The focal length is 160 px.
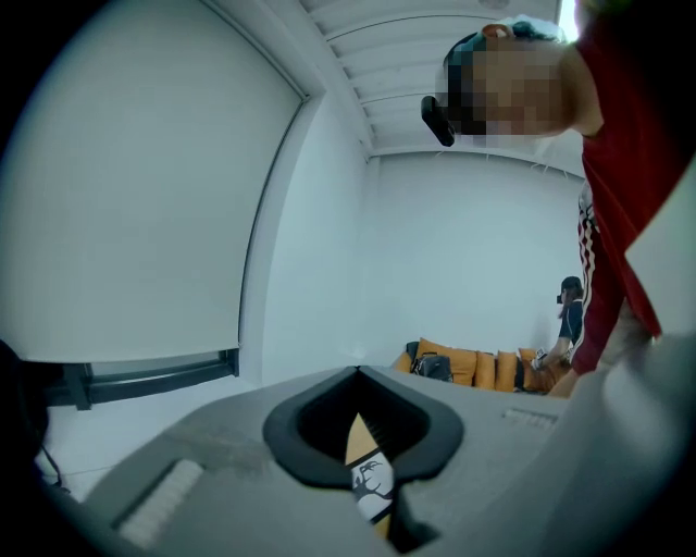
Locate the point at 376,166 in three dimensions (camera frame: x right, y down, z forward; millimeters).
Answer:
(307, -1241, 1603)

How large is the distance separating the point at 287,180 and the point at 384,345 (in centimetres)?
150.6

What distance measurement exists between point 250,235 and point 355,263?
1.003 meters

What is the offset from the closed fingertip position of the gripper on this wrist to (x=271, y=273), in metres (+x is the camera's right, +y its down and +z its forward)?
(-0.401, -0.080, 0.675)

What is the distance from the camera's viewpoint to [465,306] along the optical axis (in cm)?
122.1

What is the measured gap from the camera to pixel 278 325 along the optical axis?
851 millimetres

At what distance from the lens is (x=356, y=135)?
133.9 centimetres

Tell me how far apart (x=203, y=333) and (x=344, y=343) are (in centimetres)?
122.9

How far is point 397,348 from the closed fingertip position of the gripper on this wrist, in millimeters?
1488

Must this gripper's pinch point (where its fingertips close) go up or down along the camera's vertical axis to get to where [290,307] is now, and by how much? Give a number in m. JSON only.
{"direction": "down", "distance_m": 0.114}

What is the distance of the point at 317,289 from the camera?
3.706 ft

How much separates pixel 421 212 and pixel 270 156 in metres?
1.333

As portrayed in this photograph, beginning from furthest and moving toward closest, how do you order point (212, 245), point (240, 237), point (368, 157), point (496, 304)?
point (368, 157), point (496, 304), point (240, 237), point (212, 245)

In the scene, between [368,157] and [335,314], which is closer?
[335,314]

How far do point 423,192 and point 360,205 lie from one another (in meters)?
0.648

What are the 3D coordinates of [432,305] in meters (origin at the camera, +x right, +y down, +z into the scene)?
(0.725, 0.231, 1.335)

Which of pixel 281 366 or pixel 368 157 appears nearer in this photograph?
pixel 281 366

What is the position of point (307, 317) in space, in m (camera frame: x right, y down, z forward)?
(-0.280, 0.257, 1.064)

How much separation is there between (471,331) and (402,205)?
1.327m

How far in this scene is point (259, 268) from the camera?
816 millimetres

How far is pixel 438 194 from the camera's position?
1372 mm

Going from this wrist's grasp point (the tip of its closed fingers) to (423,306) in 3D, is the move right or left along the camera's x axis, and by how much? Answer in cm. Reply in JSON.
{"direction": "right", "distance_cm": 64.7}

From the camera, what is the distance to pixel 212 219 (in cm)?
63.0

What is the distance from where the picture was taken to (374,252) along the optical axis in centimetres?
157.5

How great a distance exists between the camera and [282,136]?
2.822ft

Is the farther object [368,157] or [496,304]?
[368,157]

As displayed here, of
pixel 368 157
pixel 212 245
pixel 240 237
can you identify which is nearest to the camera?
pixel 212 245
